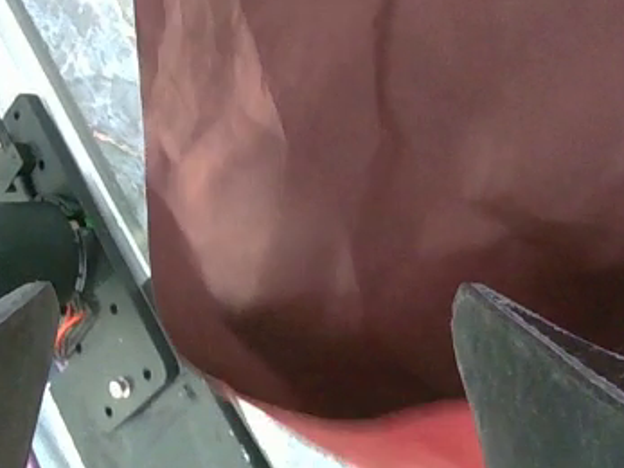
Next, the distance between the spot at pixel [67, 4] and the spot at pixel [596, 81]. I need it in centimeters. Just about 30.0 cm.
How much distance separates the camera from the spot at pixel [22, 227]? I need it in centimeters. The spot at pixel [22, 227] sits about 34.7 cm away.
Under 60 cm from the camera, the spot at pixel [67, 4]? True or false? true
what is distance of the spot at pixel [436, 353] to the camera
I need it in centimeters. That's 23.1 cm.
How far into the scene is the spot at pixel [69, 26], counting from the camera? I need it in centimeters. Maybe 39.4 cm.
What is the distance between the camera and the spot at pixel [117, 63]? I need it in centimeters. It's about 37.1 cm away.
